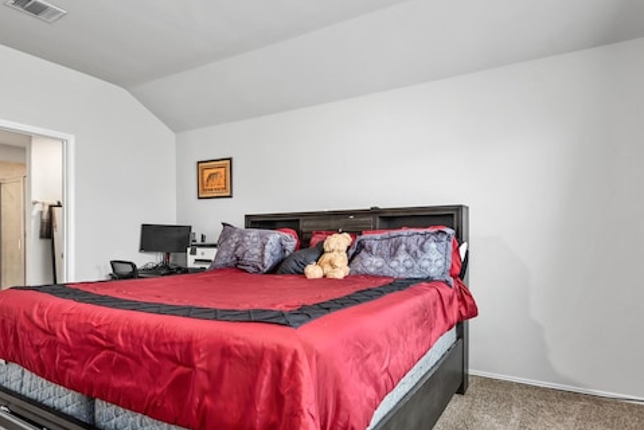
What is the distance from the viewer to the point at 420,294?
2034 mm

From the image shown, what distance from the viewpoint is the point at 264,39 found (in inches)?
134

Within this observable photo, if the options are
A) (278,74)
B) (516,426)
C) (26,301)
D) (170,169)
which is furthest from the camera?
(170,169)

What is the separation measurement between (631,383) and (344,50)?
10.3ft

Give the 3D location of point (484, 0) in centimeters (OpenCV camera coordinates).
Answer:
(105, -138, 272)

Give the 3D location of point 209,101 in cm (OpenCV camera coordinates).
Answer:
(-118, -118, 430)

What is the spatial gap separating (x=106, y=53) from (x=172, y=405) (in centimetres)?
350

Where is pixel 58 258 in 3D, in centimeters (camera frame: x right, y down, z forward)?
(-314, 53, 475)

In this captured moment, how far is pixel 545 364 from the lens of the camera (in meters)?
2.89

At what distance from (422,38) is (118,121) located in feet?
10.6

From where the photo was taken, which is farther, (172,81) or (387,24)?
(172,81)

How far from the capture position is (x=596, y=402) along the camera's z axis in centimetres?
260

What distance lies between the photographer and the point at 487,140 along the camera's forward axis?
10.4ft

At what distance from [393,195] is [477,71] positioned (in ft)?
3.78

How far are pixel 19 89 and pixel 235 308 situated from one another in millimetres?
3455

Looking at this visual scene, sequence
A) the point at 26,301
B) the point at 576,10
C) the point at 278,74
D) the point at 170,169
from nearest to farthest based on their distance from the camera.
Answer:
1. the point at 26,301
2. the point at 576,10
3. the point at 278,74
4. the point at 170,169

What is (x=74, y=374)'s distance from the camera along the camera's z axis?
141 cm

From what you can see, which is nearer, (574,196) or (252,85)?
(574,196)

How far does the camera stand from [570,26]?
2.76 meters

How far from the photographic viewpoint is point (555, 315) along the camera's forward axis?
9.43 feet

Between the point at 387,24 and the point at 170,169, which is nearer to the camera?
the point at 387,24

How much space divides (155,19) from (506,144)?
9.14ft

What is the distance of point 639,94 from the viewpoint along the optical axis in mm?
2724
